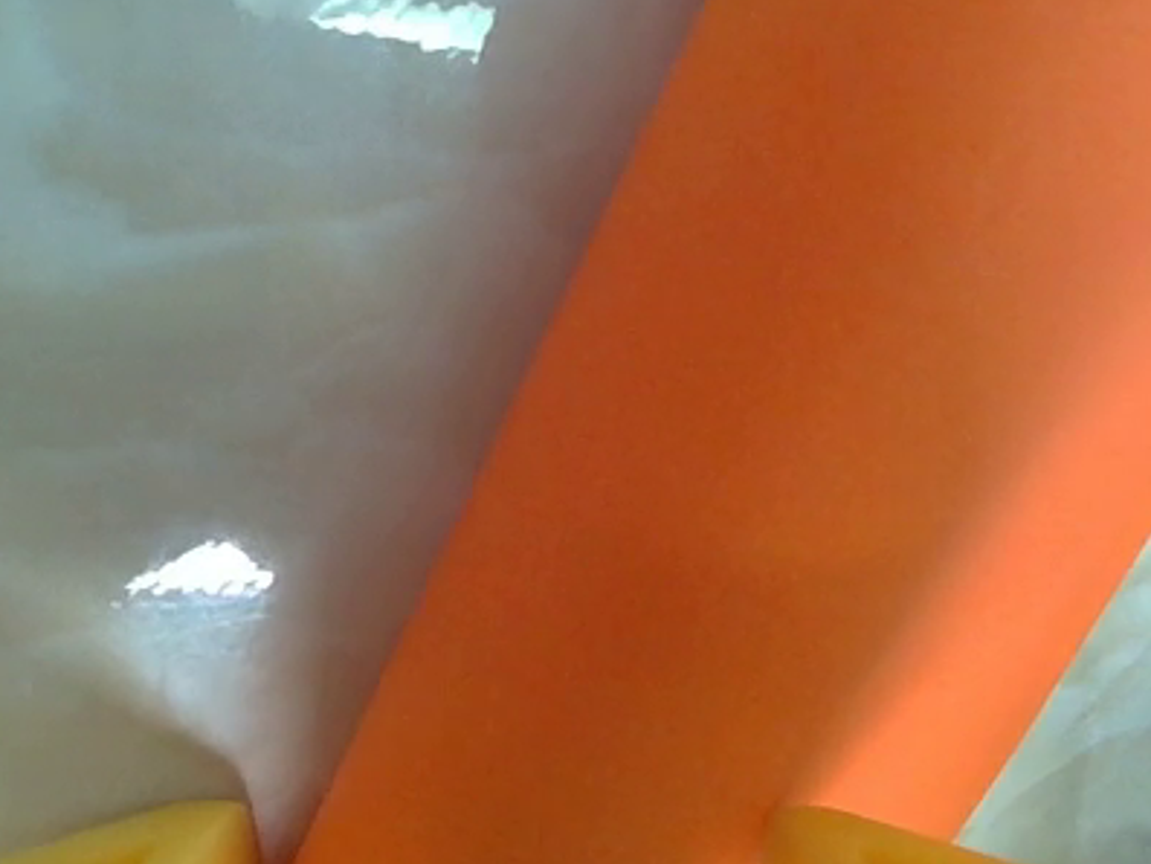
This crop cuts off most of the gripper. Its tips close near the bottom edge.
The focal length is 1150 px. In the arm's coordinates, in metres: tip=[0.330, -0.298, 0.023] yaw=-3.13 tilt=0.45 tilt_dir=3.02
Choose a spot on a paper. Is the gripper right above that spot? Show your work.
Paper: at (868, 314)
Spot straight below the gripper: (510, 855)
Offset right in the image ≈ 0.024 m
Offset up in the image ≈ 0.047 m
Image right, in the arm's axes = (cos(yaw), sin(yaw)) = (cos(-3.13), sin(-3.13)) = (-1.000, -0.012)
Image up, in the arm's axes = (-sin(yaw), cos(yaw)) = (0.012, -1.000)
Move = offset right * image right + offset up * image up = 0.024 * (-1.000, -0.012) + 0.047 * (0.012, -1.000) = (-0.023, -0.047) m
Goal = tip + move = (0.330, -0.298) + (-0.023, -0.047) = (0.307, -0.345) m
Distance to move = sqrt((-0.023)^2 + (-0.047)^2) = 0.052 m
Lined up (within 0.02 m)? 0.052 >= 0.02, so no
